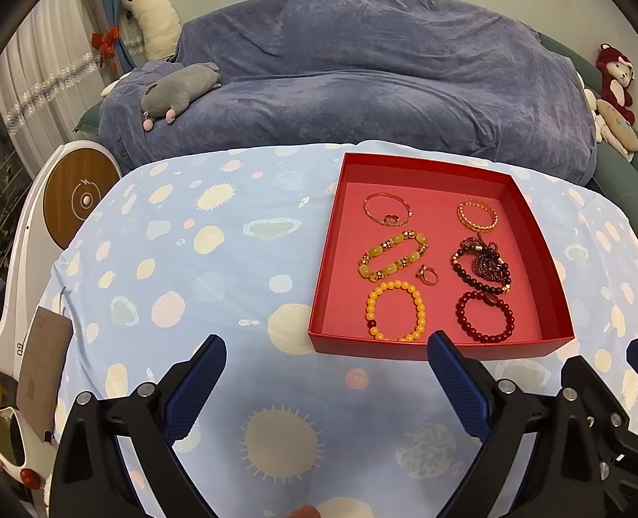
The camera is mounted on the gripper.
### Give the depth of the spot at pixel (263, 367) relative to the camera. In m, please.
Seen from the camera, the spot at pixel (263, 367) lies at a depth of 0.208 m.

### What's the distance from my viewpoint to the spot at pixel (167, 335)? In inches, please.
The spot at pixel (167, 335) is at a depth of 9.1 in.

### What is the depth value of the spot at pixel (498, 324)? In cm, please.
The z-distance from the camera to the spot at pixel (498, 324) is 20.4 cm.

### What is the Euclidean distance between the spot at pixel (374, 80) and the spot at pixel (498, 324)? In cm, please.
The real-world distance between the spot at pixel (374, 80) and the spot at pixel (498, 324) is approximately 93.6 cm.

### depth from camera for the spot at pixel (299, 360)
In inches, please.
The spot at pixel (299, 360) appears at a camera distance of 8.3 in.

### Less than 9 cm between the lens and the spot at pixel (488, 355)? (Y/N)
N

